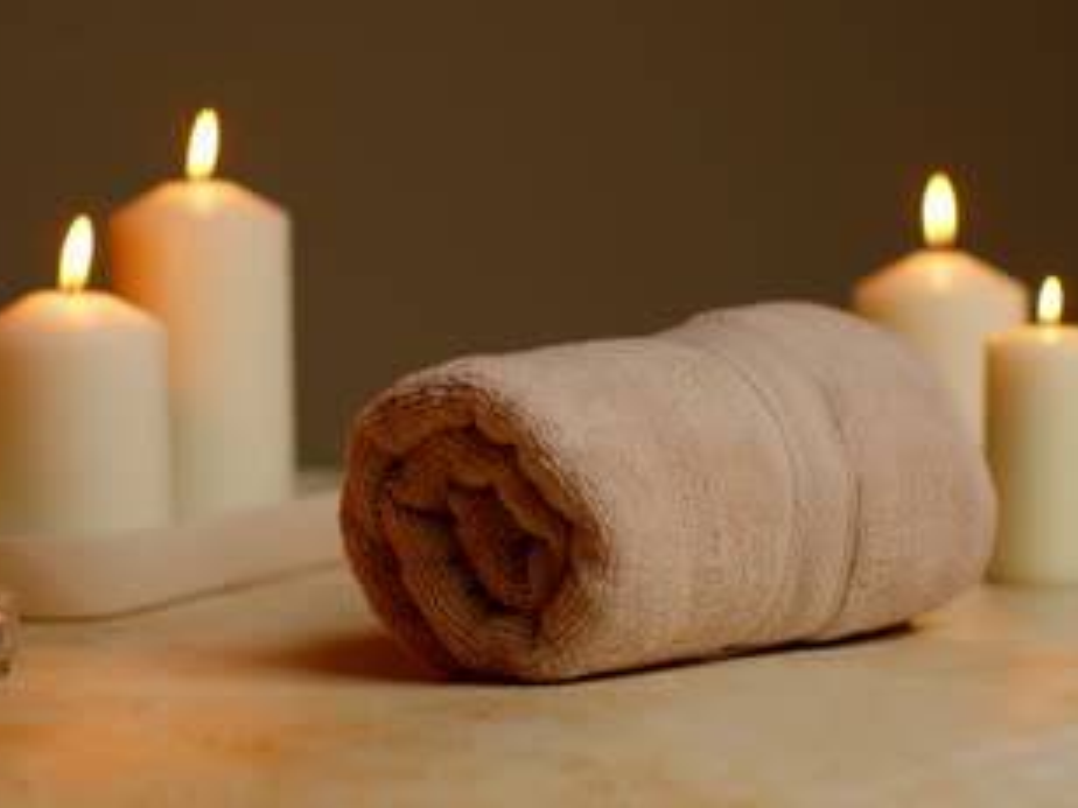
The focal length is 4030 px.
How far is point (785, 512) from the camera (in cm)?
136.5
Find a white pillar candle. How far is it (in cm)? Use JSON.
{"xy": [218, 327], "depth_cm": 157.3}
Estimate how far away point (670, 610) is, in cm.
133.4
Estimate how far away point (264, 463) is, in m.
1.58
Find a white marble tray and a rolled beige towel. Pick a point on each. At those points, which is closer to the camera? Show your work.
White marble tray: at (120, 557), depth ≈ 148.1 cm
Rolled beige towel: at (666, 494), depth ≈ 133.6 cm
Depths: 133.6 < 148.1
Closer: rolled beige towel
